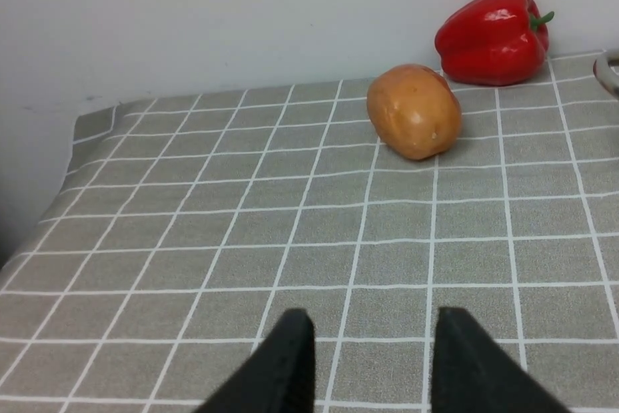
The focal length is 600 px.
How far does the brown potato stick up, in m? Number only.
0.05
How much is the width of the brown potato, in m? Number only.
0.06
